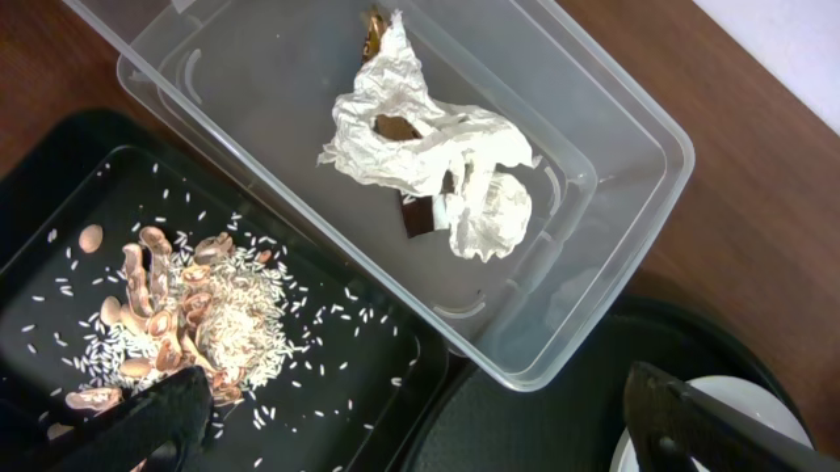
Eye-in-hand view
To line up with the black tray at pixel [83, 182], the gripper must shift left.
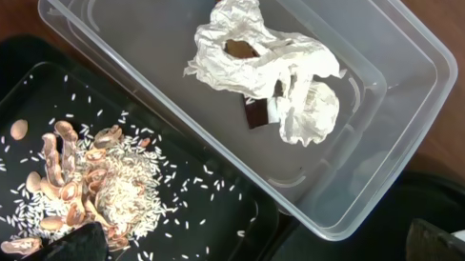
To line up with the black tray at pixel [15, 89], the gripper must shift left.
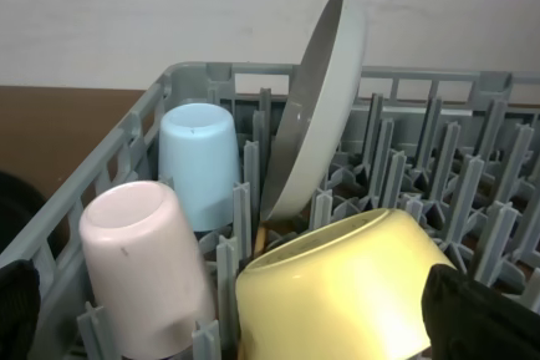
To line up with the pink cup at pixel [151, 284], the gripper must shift left.
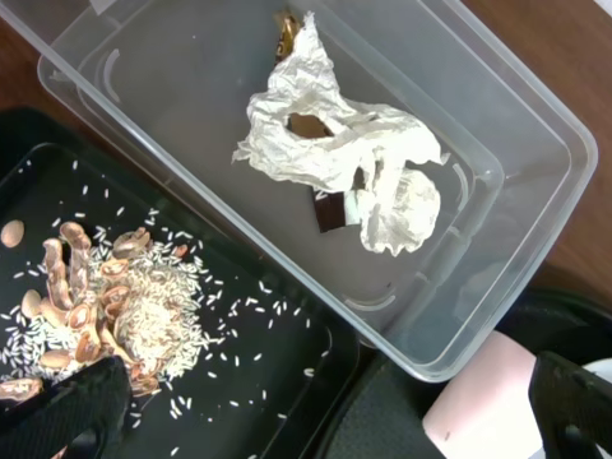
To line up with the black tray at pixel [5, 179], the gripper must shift left.
